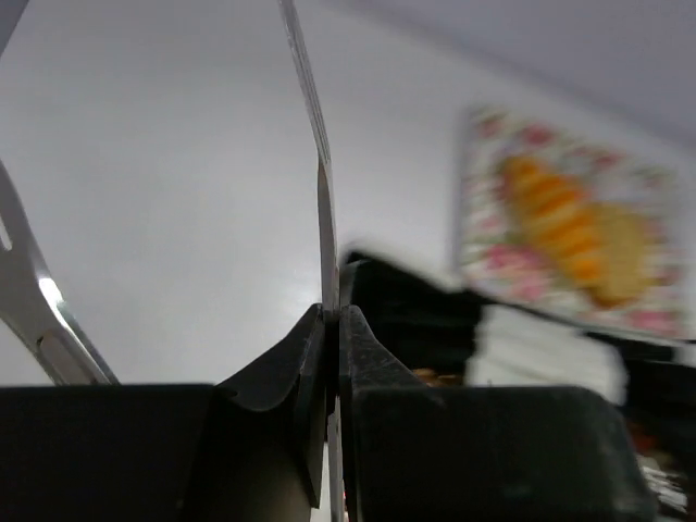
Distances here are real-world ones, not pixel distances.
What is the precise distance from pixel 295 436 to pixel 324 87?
0.40 meters

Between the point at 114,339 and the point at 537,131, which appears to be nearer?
the point at 114,339

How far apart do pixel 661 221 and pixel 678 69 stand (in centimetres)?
17.0

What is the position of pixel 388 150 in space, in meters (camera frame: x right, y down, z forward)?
(0.037, -0.115, 0.418)

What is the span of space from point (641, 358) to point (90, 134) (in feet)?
1.82

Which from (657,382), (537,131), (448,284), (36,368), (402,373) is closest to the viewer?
(402,373)

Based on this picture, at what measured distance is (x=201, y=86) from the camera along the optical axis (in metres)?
0.37

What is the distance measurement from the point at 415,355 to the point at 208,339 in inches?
6.63

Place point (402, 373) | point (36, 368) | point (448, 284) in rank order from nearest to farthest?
point (402, 373), point (36, 368), point (448, 284)

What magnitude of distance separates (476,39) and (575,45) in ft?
0.34

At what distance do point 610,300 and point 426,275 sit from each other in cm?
21.4

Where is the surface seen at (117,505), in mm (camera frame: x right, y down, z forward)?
(-16, 17, 29)

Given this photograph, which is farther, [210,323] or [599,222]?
[599,222]

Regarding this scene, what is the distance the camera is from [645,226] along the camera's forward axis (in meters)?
0.48

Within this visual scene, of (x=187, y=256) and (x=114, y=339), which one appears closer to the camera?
(x=114, y=339)

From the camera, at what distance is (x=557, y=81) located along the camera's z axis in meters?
0.50

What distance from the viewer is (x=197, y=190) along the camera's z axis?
0.35 meters

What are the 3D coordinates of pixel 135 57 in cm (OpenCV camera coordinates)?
(-18.5, -18.0, 36.1)

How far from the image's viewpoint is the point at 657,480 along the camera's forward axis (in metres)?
0.39

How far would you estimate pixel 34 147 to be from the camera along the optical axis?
31.9 cm

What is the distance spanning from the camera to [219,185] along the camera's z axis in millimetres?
356

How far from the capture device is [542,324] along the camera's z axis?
0.40 meters

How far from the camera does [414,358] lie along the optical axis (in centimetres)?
35.8
